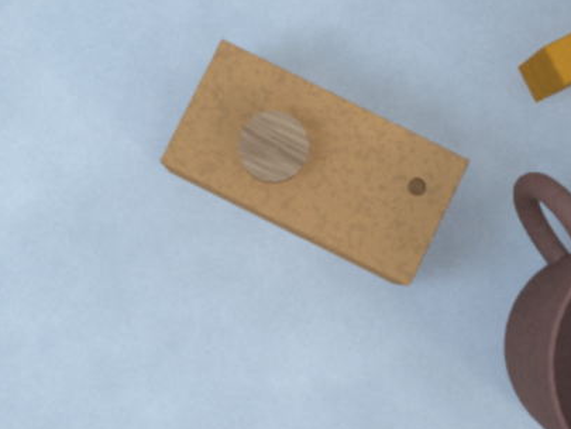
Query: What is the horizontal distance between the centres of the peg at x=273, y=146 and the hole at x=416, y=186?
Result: 5.8cm
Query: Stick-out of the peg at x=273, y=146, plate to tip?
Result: 1.0cm
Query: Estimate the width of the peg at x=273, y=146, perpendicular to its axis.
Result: 2.7cm
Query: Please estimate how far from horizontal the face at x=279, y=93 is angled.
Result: 0°
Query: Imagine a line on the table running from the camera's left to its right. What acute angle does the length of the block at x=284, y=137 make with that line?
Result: 26°
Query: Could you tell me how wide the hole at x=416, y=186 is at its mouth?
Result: 0.7cm
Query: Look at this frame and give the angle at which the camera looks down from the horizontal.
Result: 87°
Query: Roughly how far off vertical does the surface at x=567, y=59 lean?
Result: 90°
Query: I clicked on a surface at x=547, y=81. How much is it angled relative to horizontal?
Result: 90°
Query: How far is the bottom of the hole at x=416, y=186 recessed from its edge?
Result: 0.7cm
